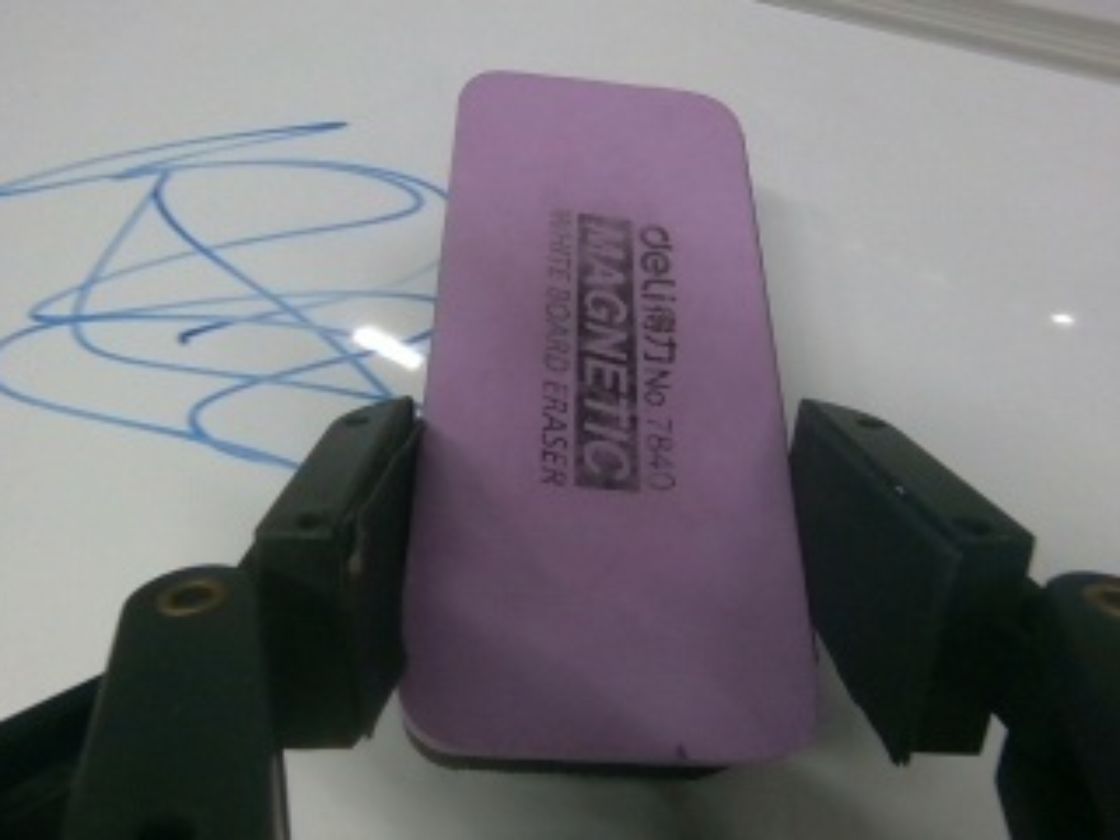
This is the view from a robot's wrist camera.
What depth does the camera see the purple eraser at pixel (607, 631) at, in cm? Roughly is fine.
8 centimetres
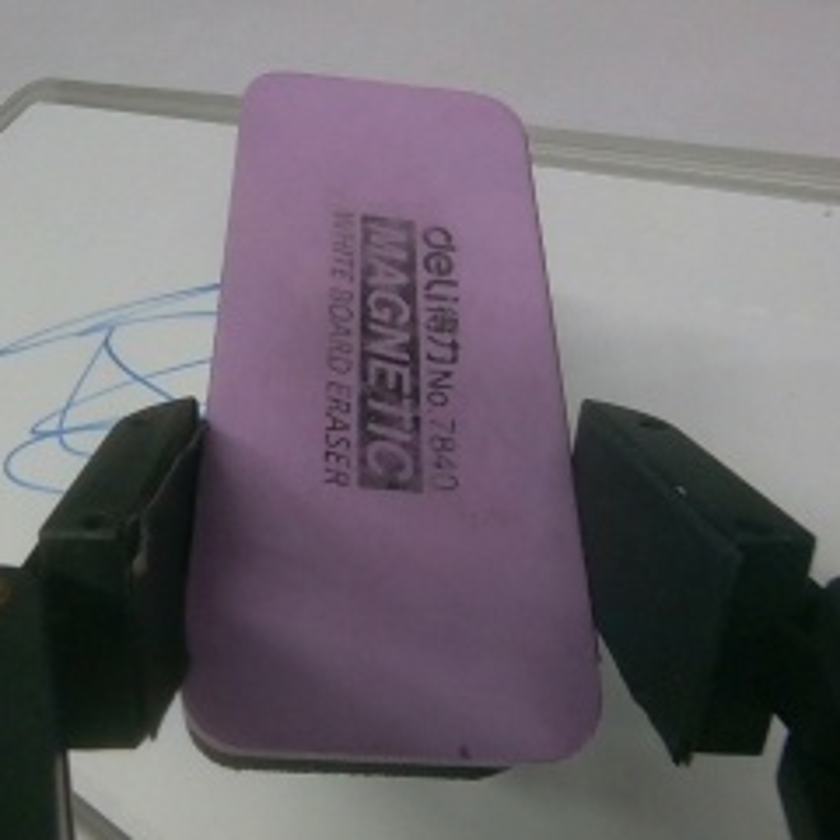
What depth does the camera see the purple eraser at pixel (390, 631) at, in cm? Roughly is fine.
8 centimetres
